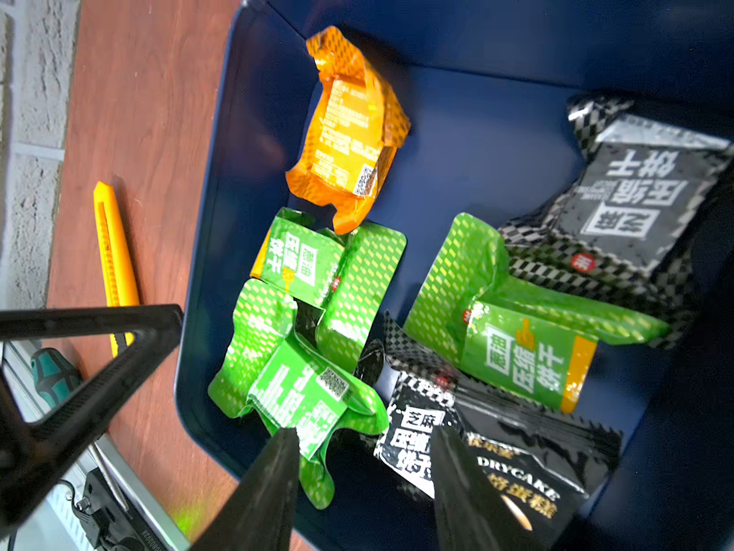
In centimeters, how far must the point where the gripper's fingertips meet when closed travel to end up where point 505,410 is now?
5.3

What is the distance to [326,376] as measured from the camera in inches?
5.53

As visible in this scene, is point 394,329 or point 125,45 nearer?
point 394,329

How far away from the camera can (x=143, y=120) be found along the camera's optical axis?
24.7 cm

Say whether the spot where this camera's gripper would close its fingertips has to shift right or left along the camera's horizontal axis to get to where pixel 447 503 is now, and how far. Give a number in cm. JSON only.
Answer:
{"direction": "right", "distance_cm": 2.0}

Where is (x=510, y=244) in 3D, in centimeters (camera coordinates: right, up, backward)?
(5.7, 1.1, -12.3)

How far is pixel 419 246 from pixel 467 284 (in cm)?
2.9

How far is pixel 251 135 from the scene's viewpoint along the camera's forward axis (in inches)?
5.80

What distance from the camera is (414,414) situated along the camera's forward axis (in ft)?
0.43

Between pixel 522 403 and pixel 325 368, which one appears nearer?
pixel 522 403

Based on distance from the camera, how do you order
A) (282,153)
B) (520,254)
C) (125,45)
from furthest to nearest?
(125,45), (282,153), (520,254)

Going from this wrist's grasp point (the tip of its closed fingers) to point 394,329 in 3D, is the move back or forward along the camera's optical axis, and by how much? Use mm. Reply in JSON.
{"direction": "forward", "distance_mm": 54}

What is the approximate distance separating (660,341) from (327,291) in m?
0.13

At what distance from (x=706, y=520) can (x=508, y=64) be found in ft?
0.46

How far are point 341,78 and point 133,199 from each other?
0.736ft

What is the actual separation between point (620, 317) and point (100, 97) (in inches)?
15.58

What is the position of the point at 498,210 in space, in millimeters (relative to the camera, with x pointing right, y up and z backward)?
(57, 26, -132)

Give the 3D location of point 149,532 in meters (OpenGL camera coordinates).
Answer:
(-0.196, -0.216, -0.282)

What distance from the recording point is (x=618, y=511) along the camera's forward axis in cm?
11.0

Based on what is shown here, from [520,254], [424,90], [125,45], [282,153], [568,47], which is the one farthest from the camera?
[125,45]

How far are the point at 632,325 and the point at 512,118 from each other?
0.278ft

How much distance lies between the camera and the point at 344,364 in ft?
0.50

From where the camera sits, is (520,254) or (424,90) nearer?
(520,254)

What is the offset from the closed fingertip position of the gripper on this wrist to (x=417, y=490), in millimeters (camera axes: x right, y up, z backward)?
(23, -47, -55)

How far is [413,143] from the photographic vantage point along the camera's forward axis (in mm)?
147

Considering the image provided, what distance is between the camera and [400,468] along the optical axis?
13.7 cm

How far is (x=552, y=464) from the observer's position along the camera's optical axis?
0.348 feet
